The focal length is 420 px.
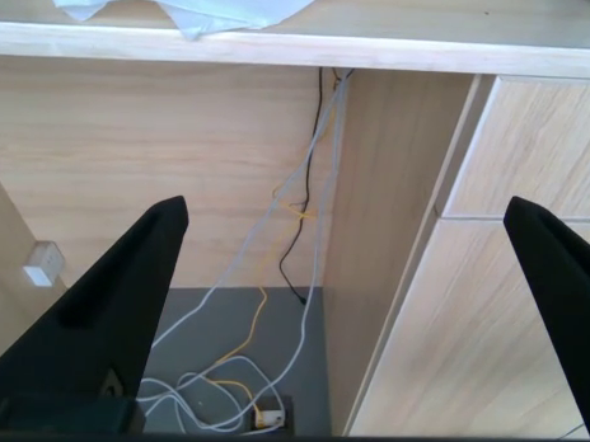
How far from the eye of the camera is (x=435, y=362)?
53.4 cm

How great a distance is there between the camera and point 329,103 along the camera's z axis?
2.602ft

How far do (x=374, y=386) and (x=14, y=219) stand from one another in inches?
34.64

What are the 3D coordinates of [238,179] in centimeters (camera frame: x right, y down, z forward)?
(-12.2, -8.9, 95.2)

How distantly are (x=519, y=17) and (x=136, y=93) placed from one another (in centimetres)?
70.3

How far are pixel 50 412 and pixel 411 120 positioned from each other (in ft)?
1.316

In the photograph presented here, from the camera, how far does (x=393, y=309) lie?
1.532ft

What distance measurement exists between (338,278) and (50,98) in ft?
2.114

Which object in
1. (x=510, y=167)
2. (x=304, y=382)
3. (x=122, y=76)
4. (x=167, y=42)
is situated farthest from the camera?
(x=304, y=382)

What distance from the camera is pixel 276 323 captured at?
115.2cm

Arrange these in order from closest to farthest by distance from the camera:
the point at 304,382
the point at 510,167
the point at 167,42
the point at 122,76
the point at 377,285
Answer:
the point at 167,42
the point at 510,167
the point at 377,285
the point at 122,76
the point at 304,382

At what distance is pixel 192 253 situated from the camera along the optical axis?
1.133 m

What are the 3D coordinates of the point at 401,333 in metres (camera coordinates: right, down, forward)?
(0.120, 0.127, 0.474)

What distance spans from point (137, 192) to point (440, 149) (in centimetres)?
79.5

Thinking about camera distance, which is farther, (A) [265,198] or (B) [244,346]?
(B) [244,346]

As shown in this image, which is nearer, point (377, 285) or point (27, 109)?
point (377, 285)

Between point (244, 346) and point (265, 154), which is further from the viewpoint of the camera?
point (244, 346)

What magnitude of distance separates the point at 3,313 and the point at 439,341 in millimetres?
932

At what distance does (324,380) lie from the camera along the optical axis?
1.063 meters

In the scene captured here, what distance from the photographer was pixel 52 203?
1.006m

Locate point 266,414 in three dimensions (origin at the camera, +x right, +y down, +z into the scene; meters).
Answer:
(-0.065, 0.458, 1.012)

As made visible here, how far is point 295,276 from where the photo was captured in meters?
1.186

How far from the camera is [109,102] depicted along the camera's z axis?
82.2 centimetres
